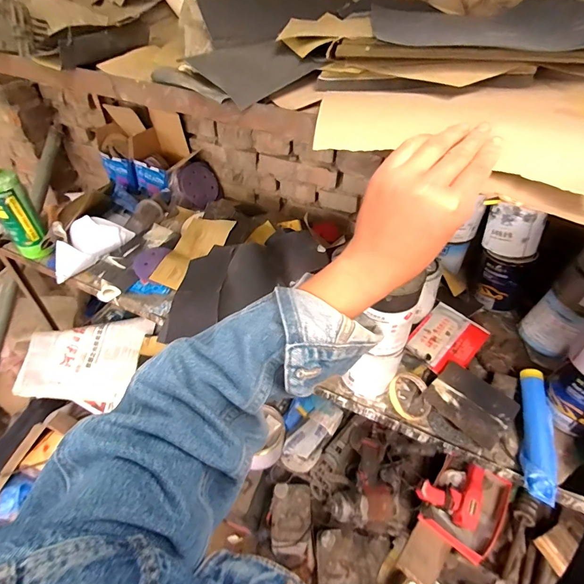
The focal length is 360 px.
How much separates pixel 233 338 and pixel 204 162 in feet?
3.15

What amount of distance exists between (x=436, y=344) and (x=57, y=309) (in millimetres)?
1387

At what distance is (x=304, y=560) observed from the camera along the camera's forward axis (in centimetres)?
127.9

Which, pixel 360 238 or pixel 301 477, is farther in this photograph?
pixel 301 477

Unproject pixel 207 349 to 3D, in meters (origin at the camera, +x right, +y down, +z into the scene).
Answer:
(-0.079, 0.054, 0.343)

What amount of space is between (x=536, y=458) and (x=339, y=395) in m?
0.34

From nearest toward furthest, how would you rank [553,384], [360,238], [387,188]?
1. [387,188]
2. [360,238]
3. [553,384]

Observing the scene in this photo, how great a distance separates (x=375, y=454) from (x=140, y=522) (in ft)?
2.76

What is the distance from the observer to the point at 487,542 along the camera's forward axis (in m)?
0.87

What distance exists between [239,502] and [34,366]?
2.549ft

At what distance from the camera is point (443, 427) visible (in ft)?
2.11

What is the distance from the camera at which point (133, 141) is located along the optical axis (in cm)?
111.3

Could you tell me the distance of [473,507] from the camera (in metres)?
0.88

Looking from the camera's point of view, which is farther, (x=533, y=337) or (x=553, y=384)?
(x=533, y=337)

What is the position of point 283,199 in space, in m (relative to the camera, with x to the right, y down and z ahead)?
(-0.026, -0.289, 1.131)

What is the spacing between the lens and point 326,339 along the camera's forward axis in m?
0.31

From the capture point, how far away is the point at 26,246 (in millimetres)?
934

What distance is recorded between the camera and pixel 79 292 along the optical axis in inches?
58.10

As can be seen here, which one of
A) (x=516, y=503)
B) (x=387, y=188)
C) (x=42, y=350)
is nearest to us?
(x=387, y=188)

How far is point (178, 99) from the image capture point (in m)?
0.44

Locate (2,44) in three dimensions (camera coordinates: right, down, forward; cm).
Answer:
(-40.1, -34.3, 50.3)

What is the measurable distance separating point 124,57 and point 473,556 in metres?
1.19

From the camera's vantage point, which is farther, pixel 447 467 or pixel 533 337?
pixel 447 467
